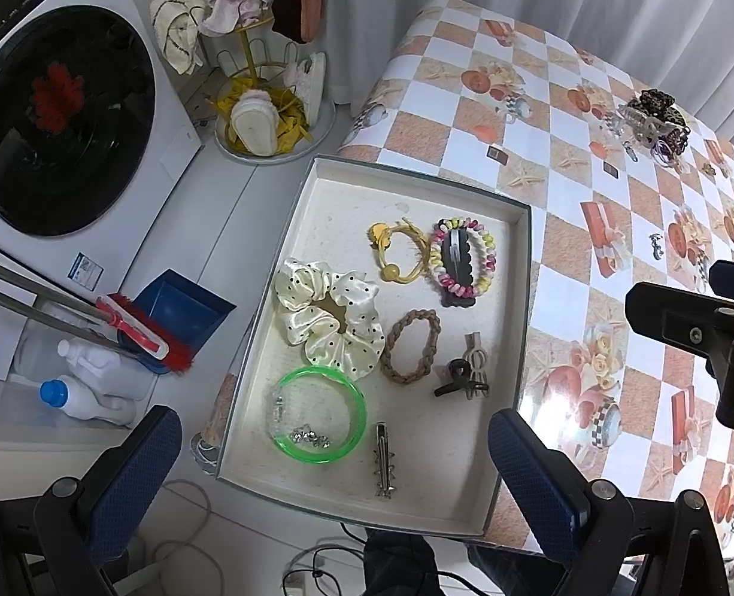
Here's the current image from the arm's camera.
Question: I want to know how far the tray near (522, 278) is from the spotted scrunchie near (330, 323). Reply in plain English.
Answer: 6.8 inches

Question: Q: distance between point (373, 466) and point (260, 170)? Reply in plain English.
Answer: 38.2 inches or so.

Question: Is it the tray near (522, 278) or point (310, 126) that's closer to the camera? Reply in plain English.
Answer: That would be the tray near (522, 278).

Question: For this photo, is the spotted scrunchie near (330, 323) or point (256, 127) closer to the camera? Reply in plain English.
Answer: The spotted scrunchie near (330, 323) is in front.

Question: Straight-line distance, point (310, 126) to point (589, 96)? Reply in plain English.
Answer: approx 32.0 inches

